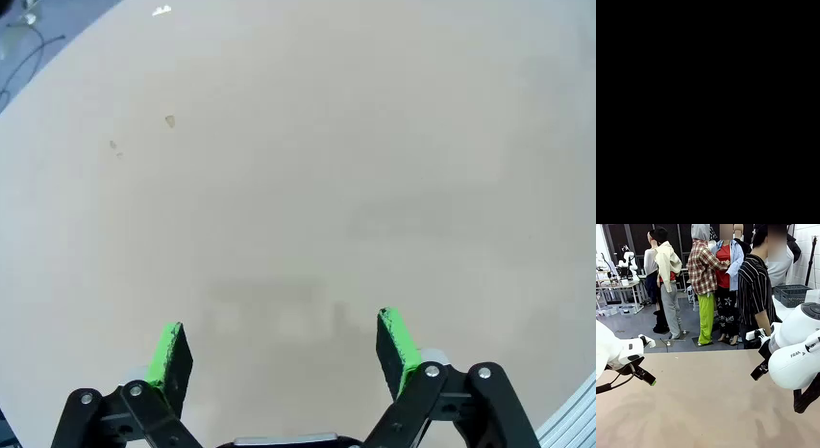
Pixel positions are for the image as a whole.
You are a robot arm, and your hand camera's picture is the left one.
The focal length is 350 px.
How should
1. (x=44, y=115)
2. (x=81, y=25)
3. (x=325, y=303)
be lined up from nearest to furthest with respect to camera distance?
(x=325, y=303), (x=44, y=115), (x=81, y=25)

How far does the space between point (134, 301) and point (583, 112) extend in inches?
17.48

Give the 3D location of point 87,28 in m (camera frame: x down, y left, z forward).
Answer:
(-0.232, 0.247, 0.309)

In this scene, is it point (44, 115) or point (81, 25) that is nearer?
point (44, 115)

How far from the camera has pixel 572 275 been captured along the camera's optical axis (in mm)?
226

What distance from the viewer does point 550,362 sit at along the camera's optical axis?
0.22 metres

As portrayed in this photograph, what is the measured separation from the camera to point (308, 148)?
26.3cm

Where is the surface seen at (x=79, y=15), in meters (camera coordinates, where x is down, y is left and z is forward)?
(-1.219, 1.262, 1.468)

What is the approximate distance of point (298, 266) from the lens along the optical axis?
25.1 cm

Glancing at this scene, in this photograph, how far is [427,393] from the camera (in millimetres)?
86

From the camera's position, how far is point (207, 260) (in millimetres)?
258

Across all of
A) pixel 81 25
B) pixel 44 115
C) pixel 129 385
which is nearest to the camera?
pixel 129 385

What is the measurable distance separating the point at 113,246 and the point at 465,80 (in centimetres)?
33.1

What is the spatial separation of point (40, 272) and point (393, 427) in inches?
13.27

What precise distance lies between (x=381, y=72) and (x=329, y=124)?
0.213 ft

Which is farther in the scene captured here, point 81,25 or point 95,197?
point 81,25

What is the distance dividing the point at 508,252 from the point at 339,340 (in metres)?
0.15

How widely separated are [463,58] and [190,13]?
10.40 inches

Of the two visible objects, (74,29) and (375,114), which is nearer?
(375,114)

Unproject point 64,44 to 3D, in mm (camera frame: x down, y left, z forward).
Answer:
(-1008, 1288, 1436)

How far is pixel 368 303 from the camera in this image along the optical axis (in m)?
0.24

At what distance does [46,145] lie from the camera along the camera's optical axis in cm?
29.0

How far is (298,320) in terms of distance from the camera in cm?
24.6
